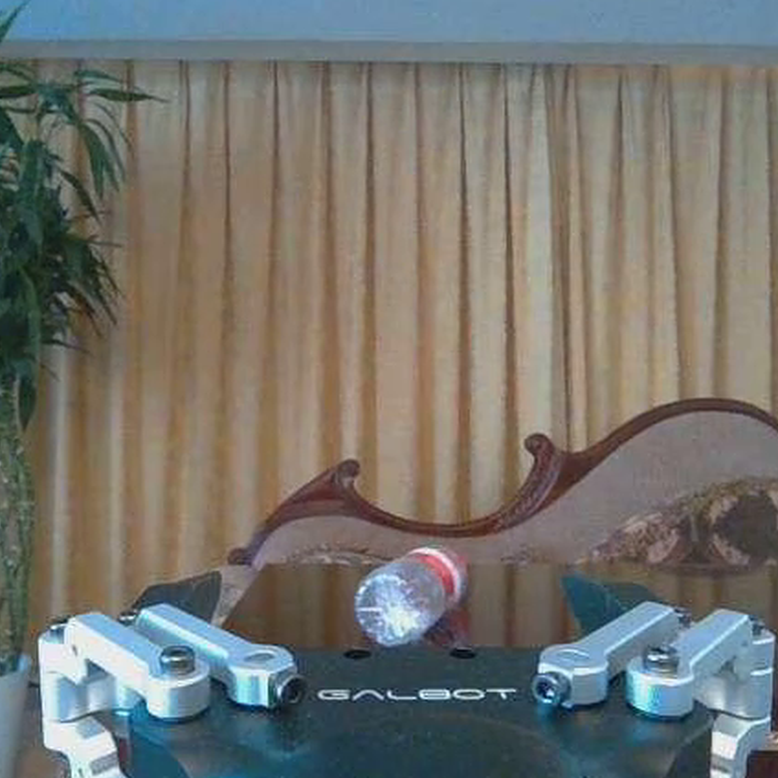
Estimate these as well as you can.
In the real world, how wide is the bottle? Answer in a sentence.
That'd be about 0.06 meters.
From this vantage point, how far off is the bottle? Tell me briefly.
About 0.57 meters from the camera.
